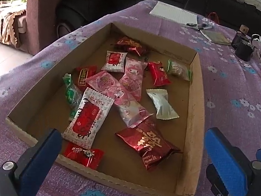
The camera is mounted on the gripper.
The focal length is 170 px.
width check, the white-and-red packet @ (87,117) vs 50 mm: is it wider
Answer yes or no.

no

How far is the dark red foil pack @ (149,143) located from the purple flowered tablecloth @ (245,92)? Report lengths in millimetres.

That's roughly 295 mm.

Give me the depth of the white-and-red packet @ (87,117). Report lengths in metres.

I'd estimate 0.188 m.

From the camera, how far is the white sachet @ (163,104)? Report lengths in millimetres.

Approximately 227 mm.

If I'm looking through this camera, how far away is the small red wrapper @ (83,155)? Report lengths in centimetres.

15.5 cm.

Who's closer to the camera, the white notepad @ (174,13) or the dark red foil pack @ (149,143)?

The dark red foil pack is closer.

